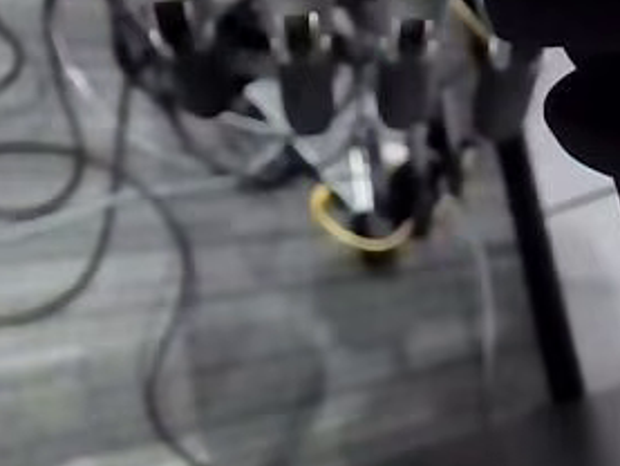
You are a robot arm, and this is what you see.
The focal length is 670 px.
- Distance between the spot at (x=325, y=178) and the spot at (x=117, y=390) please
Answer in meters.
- About 0.305m, straight-line.
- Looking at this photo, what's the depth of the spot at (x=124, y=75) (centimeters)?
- Close to 69.5cm.
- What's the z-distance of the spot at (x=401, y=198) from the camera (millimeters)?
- The camera is 774mm from the spot at (x=401, y=198).
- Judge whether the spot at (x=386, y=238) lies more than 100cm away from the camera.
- Nope
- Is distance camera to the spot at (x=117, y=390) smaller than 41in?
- Yep
